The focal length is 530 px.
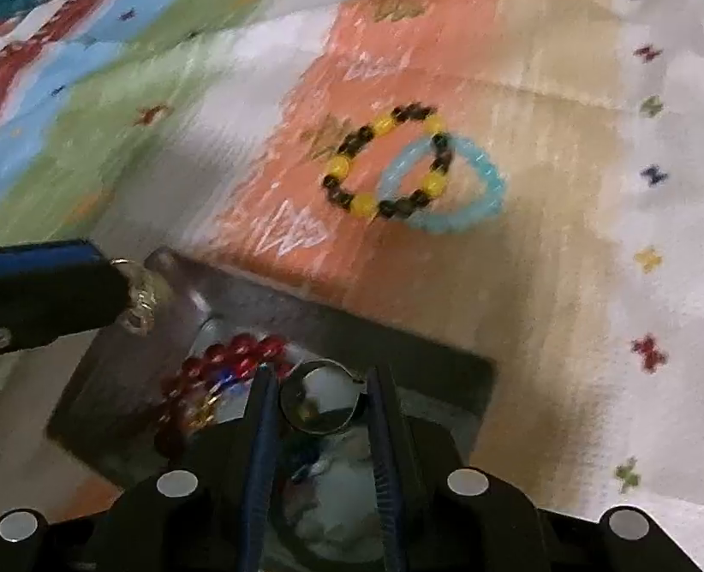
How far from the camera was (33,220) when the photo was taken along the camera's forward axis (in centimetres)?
30.9

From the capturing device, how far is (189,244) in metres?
0.282

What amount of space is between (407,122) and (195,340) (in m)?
0.176

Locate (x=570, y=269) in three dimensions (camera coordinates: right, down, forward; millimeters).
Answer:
(109, -7, 246)

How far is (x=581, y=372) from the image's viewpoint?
0.715ft

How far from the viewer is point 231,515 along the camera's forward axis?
0.075m

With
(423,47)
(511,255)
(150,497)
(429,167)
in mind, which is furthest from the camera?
(423,47)

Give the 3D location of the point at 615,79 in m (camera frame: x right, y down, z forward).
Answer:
(0.179, -0.136, 0.303)

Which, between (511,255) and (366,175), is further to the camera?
(366,175)

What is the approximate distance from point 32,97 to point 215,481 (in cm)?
44.8

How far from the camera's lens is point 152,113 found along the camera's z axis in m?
0.346

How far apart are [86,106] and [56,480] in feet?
0.935

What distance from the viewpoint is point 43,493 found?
0.215 meters

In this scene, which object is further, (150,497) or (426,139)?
(426,139)

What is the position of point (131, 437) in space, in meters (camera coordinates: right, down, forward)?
(-0.098, 0.069, 0.215)

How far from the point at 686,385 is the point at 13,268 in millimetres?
259

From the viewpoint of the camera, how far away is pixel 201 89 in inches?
13.75

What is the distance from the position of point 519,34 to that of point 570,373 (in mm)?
249

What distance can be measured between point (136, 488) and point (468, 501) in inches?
2.07

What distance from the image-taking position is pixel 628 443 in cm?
19.5

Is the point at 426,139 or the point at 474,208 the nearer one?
the point at 474,208

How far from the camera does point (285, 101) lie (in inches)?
12.99

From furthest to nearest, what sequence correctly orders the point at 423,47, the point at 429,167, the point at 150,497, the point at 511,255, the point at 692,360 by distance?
the point at 423,47 > the point at 429,167 > the point at 511,255 > the point at 692,360 > the point at 150,497
